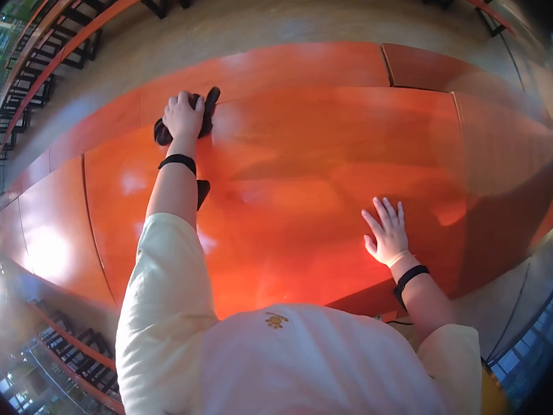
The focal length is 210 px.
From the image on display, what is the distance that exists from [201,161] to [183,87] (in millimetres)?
576

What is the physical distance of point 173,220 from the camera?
0.295 m

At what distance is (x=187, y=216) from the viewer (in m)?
0.342

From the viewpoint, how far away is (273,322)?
0.234 metres

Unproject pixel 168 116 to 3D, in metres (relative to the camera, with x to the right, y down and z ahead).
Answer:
(-0.245, -0.208, 0.409)

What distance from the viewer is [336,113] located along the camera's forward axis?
0.449 meters

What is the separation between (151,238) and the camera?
0.254 m

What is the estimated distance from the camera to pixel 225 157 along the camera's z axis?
458 mm

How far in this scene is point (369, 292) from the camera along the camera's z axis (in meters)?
0.578

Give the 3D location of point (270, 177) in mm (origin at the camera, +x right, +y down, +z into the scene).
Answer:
(-13, -66, 458)

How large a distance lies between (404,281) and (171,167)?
0.512 metres

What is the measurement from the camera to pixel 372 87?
1.547ft

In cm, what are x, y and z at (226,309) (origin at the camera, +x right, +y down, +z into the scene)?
(-13.1, 27.8, 52.0)

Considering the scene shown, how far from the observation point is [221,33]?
3.310ft

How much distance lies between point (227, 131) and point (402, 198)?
1.459 ft

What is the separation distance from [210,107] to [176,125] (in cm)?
9.4
